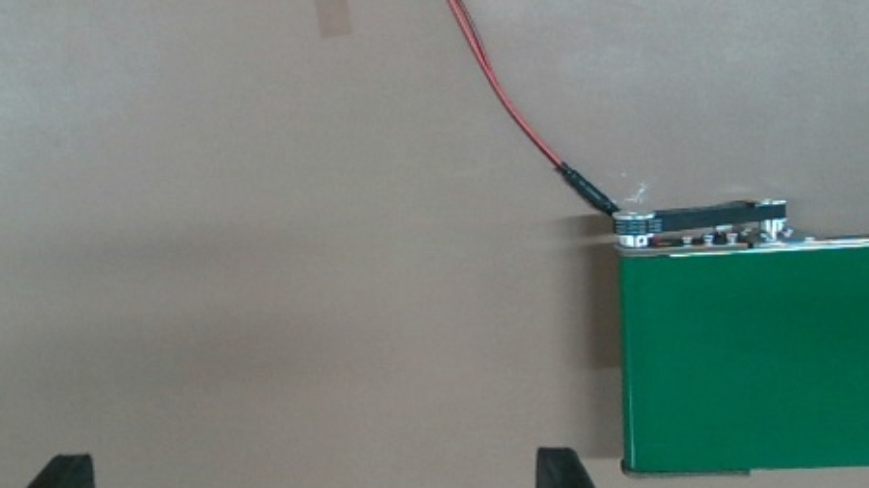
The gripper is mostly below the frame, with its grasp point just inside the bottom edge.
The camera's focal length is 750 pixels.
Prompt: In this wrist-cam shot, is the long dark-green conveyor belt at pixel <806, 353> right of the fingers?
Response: Yes.

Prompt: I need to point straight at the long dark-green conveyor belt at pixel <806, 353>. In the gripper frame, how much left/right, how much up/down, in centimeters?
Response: right: 30, then down: 8

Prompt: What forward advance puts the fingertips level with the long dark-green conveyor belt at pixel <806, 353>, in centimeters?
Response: 32

